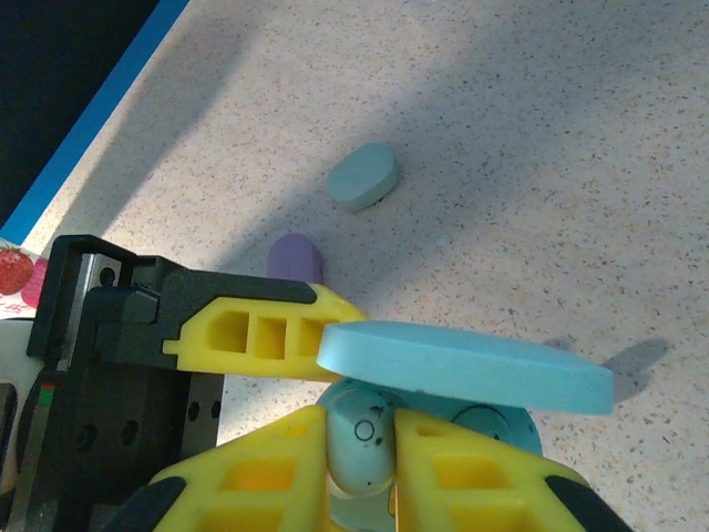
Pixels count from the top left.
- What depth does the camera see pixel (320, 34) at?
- 44.9 centimeters
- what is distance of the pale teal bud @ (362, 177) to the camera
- 34.1 centimeters
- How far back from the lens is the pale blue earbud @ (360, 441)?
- 8.3 centimeters
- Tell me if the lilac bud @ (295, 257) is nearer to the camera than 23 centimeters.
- no
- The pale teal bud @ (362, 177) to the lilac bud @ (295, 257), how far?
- 8.2 centimeters
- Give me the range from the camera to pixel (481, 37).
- 37.7 centimeters
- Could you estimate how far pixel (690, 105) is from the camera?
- 29.6 centimeters
